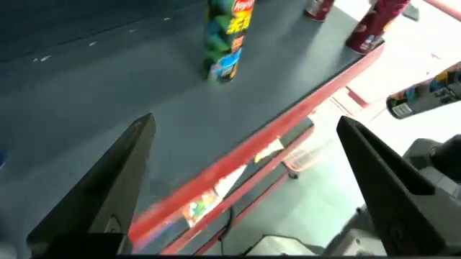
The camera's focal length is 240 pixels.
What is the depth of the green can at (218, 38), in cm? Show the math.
Real size ~ 6.3 cm
Opposite edges: (204, 37), (242, 42)
Apparent size = sqrt((242 - 204)**2 + (42 - 37)**2) = 38 px
Distance = focal length * real size / apparent size = 240 * 6.3 / 38 = 39.8 cm
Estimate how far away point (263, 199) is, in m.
1.300
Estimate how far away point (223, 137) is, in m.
0.390
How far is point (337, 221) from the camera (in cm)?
134.6
